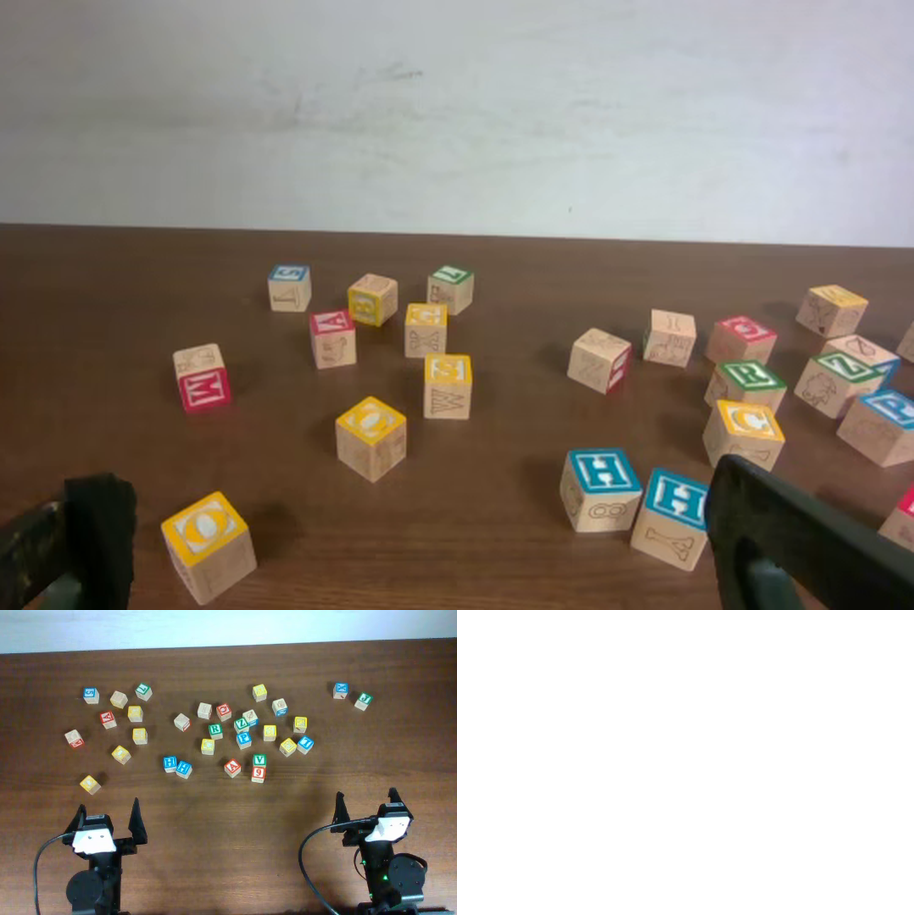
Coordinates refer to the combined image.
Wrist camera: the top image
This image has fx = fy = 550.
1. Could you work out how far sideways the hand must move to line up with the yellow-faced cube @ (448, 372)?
Right: 3.0 cm
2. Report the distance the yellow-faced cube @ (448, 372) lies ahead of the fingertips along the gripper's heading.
About 23.2 cm
